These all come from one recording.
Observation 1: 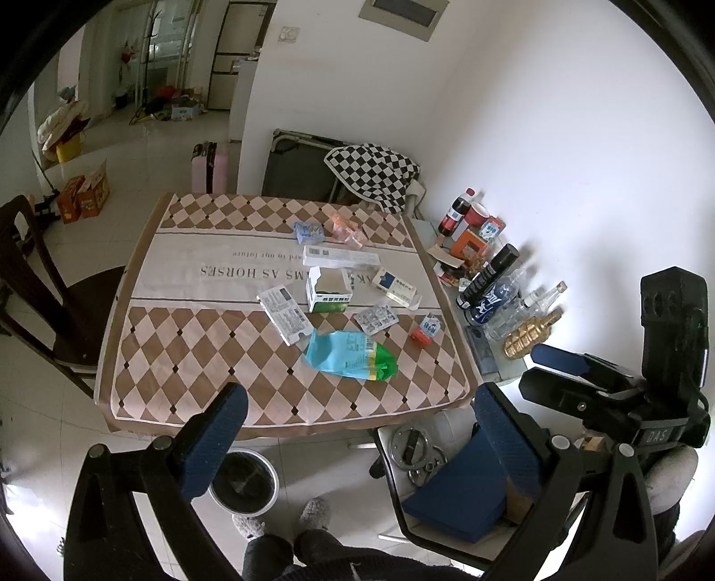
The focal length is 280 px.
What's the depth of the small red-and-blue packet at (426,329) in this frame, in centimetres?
64.6
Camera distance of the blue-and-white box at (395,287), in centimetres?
72.9
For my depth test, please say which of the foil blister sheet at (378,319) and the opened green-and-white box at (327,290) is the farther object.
foil blister sheet
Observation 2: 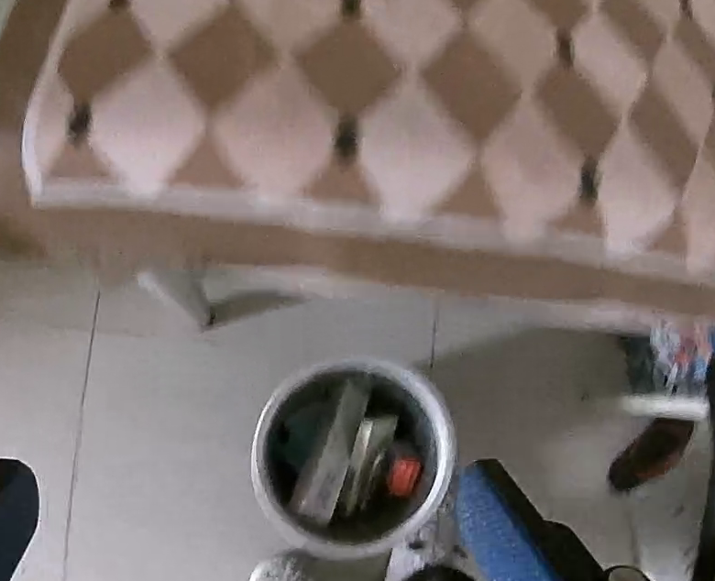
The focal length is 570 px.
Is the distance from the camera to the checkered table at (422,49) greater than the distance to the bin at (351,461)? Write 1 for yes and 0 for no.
0
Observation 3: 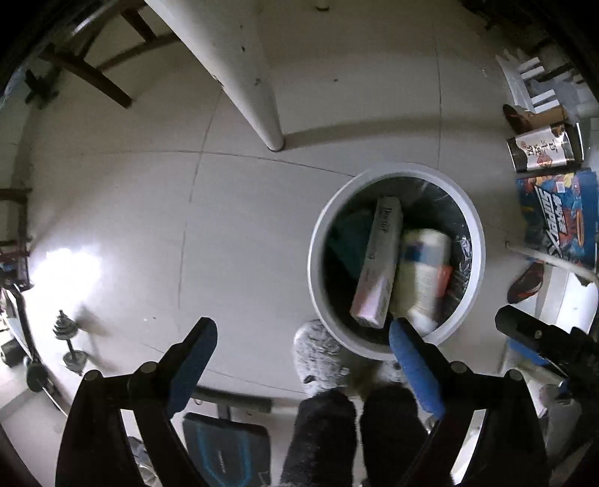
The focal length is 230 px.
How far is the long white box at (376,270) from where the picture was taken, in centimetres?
28.8
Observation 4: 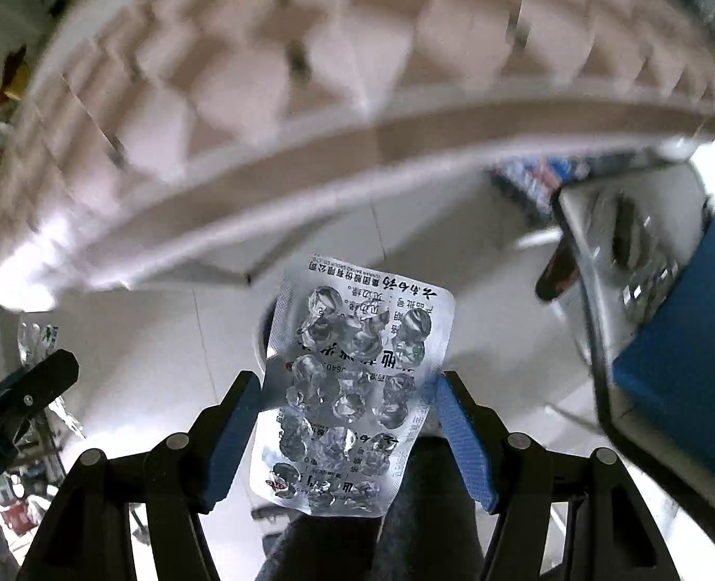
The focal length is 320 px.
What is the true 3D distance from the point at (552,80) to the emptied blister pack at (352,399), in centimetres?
19.1
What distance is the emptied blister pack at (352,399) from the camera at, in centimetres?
10.8
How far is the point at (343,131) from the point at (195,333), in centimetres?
89.4
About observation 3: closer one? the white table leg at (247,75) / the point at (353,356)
white table leg at (247,75)
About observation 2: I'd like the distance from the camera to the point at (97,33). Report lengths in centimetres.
22.0
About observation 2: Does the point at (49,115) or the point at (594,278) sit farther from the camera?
point at (594,278)
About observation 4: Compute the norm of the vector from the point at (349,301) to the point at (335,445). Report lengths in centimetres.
5.3
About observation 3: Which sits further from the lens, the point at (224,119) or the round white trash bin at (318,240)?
point at (224,119)
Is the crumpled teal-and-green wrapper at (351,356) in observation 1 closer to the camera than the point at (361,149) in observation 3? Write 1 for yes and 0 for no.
0
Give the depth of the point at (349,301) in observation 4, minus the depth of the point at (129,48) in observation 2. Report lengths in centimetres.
-11.1
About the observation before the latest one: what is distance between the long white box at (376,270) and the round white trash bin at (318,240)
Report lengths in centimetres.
9.5
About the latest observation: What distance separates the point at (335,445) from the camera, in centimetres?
10.8
